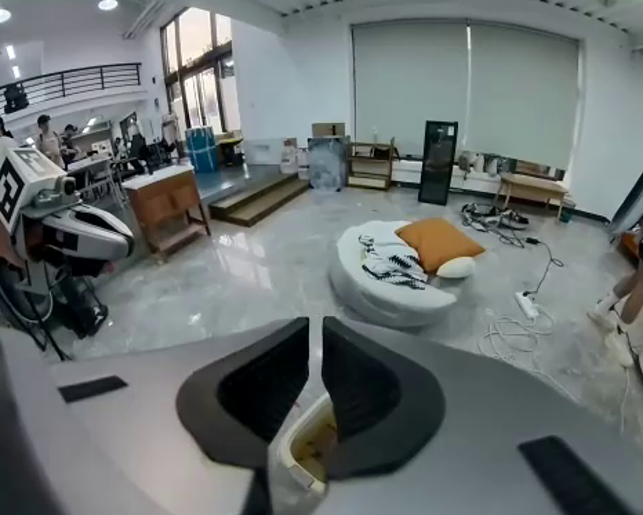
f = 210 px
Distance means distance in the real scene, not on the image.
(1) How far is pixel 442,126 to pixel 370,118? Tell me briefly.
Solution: Just about 1.28m.
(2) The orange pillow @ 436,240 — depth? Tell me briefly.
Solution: Roughly 1.23m from the viewpoint.
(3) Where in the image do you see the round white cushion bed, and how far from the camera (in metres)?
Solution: 389,303, 1.04m
